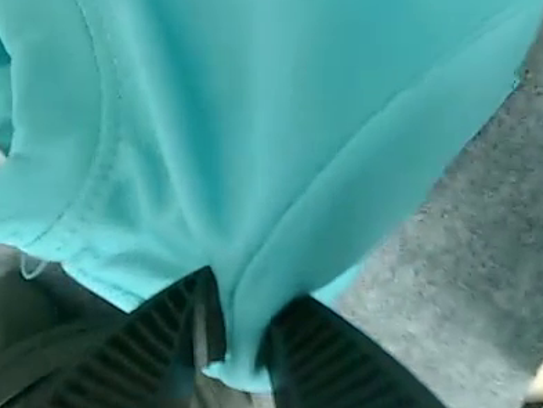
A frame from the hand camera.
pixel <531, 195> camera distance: 8.5 in.
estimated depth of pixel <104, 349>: 4.0 in.
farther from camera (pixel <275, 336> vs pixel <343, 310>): Pixel <343, 310>.
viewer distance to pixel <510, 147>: 8.3 in.
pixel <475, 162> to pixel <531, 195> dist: 0.9 in.
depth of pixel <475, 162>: 8.4 in.
